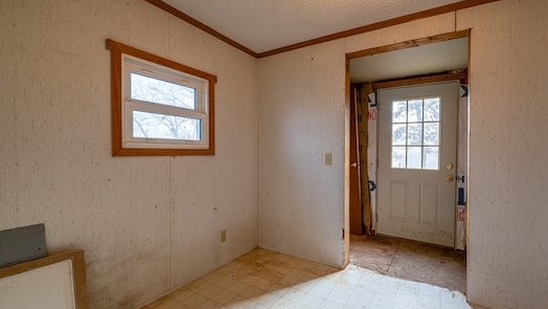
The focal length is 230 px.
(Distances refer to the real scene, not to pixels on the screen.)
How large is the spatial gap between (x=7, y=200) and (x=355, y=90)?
3.52 m

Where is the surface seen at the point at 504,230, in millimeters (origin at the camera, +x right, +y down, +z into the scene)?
(1760, 580, 1593)

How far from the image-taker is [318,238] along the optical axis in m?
2.48

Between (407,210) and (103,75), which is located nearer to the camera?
(103,75)

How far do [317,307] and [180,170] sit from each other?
159 cm

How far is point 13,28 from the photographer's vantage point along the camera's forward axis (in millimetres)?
1359

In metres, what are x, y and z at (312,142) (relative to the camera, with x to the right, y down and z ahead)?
(0.44, -0.13, 2.50)

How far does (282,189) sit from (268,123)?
82 centimetres

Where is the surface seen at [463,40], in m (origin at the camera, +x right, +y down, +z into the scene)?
(1.84, -1.10, 2.03)

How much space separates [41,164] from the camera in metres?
1.45

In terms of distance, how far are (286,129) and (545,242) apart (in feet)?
7.68

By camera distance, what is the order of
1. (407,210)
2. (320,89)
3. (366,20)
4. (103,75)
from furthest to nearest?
(407,210), (320,89), (366,20), (103,75)

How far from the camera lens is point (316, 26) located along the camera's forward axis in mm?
2157

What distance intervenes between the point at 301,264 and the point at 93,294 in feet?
5.60

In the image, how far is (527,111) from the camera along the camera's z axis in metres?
1.50

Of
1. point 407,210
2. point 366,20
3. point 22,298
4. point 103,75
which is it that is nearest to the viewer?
point 22,298

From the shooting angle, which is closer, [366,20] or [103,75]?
[103,75]

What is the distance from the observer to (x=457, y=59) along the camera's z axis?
8.00ft

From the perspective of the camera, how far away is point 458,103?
2.65 meters

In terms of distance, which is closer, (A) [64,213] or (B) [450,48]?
(A) [64,213]

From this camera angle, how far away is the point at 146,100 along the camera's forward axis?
6.22 ft

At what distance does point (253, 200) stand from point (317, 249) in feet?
3.12

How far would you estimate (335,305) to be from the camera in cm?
179
